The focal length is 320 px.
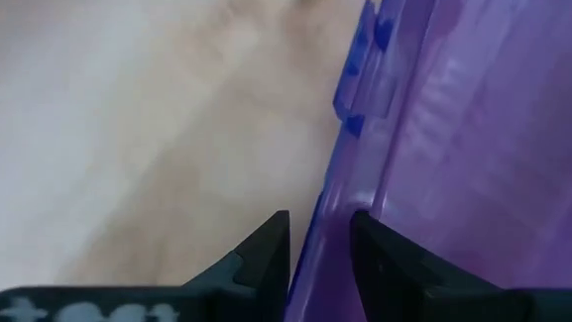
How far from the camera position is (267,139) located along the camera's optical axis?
12.1 cm

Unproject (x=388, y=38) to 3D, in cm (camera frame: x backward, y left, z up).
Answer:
(-12.8, -4.1, 4.9)

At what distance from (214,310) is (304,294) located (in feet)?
0.28

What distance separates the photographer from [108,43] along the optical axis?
12.4 centimetres

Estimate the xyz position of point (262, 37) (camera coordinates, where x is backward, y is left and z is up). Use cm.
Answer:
(-12.8, 0.9, 4.9)

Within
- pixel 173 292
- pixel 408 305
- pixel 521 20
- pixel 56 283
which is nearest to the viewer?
pixel 173 292

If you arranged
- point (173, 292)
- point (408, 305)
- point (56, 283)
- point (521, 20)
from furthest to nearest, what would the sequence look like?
point (521, 20), point (56, 283), point (408, 305), point (173, 292)

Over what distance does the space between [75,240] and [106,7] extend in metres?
0.09

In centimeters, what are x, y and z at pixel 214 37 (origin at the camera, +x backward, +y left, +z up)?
(-12.7, 2.8, 4.8)

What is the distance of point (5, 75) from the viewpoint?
12.0 cm

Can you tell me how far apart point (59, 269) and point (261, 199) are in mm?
72

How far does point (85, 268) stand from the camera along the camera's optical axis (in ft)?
0.36

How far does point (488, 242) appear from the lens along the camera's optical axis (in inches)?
4.57

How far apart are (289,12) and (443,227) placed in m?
0.10

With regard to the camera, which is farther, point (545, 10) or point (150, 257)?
point (545, 10)

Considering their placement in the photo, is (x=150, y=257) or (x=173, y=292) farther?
(x=150, y=257)

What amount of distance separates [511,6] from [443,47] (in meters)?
0.04

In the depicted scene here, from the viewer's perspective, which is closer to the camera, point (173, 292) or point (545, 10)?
point (173, 292)

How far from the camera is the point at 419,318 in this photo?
5.9 centimetres

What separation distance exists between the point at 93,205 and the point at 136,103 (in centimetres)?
4.0

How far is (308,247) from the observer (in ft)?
0.38

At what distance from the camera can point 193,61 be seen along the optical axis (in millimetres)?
125

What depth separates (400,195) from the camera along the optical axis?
119 mm
